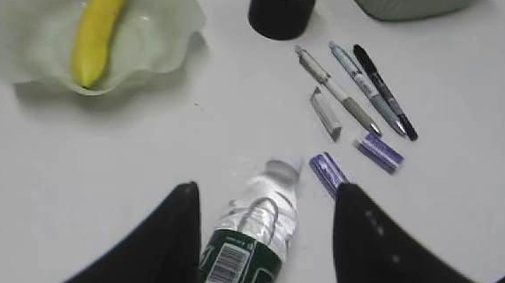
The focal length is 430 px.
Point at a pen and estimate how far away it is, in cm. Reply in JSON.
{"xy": [308, 63], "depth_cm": 51.2}
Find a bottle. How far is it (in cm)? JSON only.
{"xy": [244, 255], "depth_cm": 31.0}
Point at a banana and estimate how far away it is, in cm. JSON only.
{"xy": [91, 49], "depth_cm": 43.5}
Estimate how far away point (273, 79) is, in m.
0.496
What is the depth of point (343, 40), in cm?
55.8
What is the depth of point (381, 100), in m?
0.493
